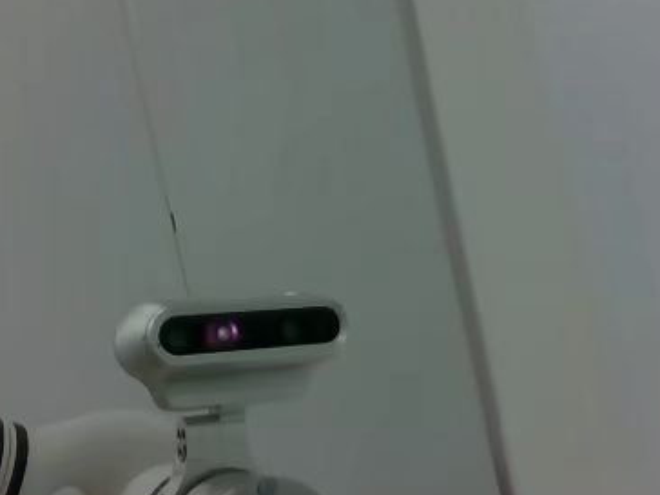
Q: For this image, determine the depth of point (465, 314). I need it in centimetres. Roughly is fine. Leave out the unit.
A: 160
Q: From where this photo was taken, how far away is point (263, 292)? I need it in centimetres. Roughly is fine. Leave out the unit.
A: 157
Q: Could you estimate how far point (107, 194) is from the camera? I need it in centimetres. Roughly is fine. Leave out the unit.
A: 153
